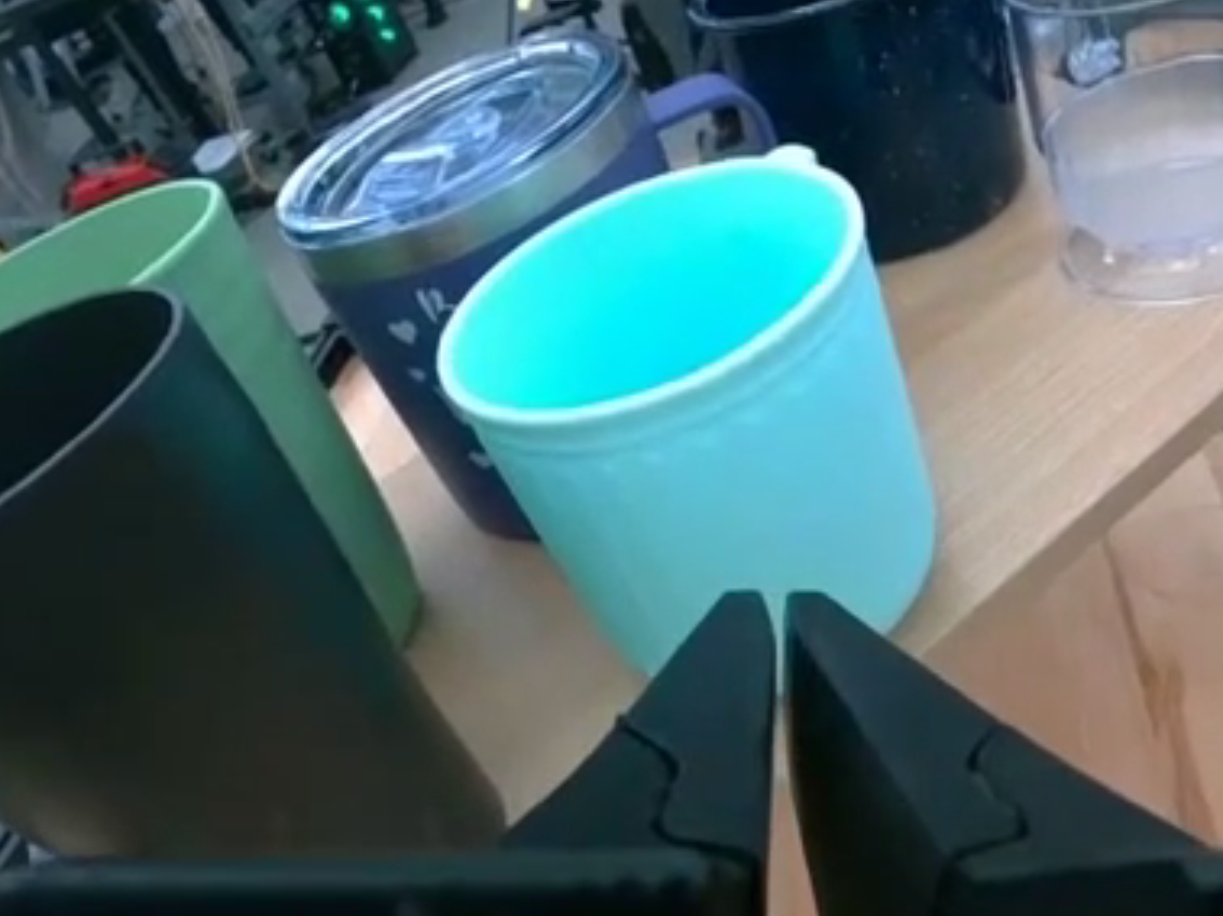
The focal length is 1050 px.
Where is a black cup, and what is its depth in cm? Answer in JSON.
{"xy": [849, 14], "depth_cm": 29.6}
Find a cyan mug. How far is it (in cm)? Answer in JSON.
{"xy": [690, 286], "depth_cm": 23.8}
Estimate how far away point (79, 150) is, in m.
4.74
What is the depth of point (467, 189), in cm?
24.0
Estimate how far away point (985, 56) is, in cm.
32.0
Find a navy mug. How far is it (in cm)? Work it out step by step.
Pixel: (519, 134)
Edges: (388, 396), (602, 41)
Span in pixels = √((602 - 388)² + (396 - 41)²) = 415 px
Physical span ≈ 11.0 cm
Depth = focal length · physical span / span in pixels = 1050 · 11.0 / 415 = 27.8 cm
